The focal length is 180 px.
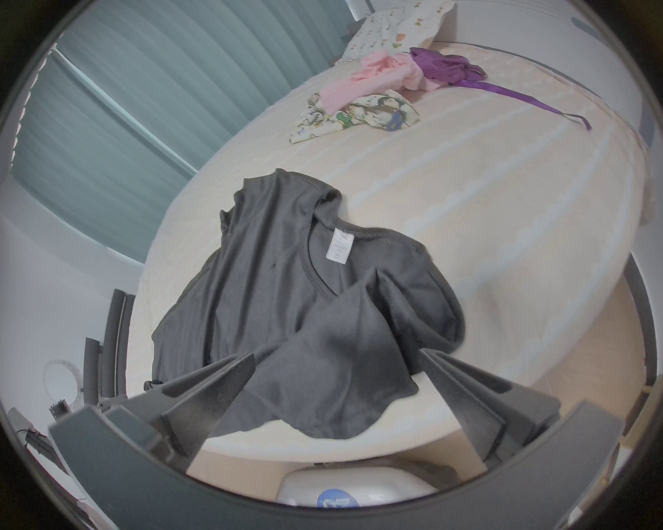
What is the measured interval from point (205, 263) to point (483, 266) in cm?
43.4

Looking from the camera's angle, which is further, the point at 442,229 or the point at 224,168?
the point at 224,168

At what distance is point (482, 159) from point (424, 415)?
277mm

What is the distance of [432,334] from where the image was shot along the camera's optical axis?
11.7 cm

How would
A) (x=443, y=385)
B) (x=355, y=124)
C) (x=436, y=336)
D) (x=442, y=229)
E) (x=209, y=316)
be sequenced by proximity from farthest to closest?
(x=355, y=124), (x=209, y=316), (x=442, y=229), (x=436, y=336), (x=443, y=385)

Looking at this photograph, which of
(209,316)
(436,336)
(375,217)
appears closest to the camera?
(436,336)

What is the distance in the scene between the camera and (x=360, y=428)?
115mm

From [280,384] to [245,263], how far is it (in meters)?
0.18

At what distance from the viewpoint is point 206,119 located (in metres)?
0.96

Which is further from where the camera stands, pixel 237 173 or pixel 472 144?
pixel 237 173

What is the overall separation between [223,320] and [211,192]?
525mm

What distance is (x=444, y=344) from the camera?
11.3 centimetres

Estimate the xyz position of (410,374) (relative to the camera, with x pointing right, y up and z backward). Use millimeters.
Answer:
(62, -86, -120)

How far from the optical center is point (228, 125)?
1.07 meters

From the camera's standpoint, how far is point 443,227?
155mm

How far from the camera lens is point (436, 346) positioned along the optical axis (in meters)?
0.12

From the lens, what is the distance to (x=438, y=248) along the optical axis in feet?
0.49

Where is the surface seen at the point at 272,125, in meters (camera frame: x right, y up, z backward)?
(-0.226, 0.535, -0.562)

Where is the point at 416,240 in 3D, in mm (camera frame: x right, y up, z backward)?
(82, 24, -162)

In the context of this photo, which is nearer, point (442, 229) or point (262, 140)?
point (442, 229)

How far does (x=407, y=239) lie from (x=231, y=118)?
5.416 feet

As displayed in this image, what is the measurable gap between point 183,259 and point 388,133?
22.70 inches

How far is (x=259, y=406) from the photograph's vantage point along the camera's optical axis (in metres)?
0.15
